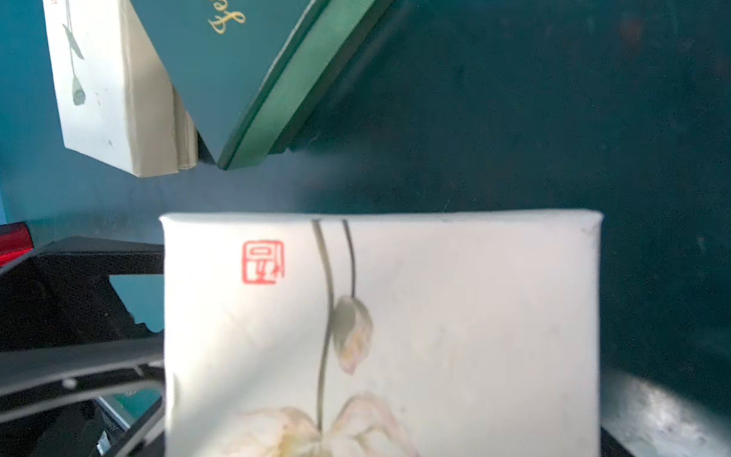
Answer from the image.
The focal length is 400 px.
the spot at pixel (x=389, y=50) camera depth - 14 cm.
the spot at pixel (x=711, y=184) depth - 9 cm.
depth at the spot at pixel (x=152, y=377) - 10 cm.
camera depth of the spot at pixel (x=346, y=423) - 7 cm.
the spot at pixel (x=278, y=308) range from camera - 7 cm.
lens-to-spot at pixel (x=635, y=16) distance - 10 cm.
